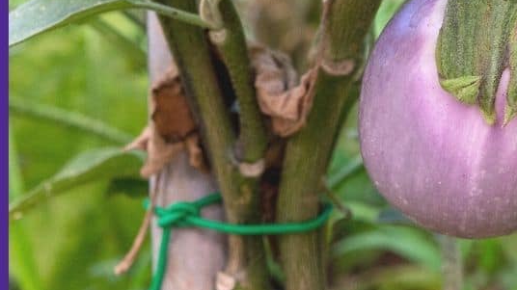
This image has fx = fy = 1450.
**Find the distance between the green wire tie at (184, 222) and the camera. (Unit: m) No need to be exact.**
0.58 m

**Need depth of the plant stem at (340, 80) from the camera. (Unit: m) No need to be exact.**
0.53 m

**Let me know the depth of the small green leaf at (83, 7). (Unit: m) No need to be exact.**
0.50 m

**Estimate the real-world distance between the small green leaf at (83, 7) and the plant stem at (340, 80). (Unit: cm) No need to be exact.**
10 cm

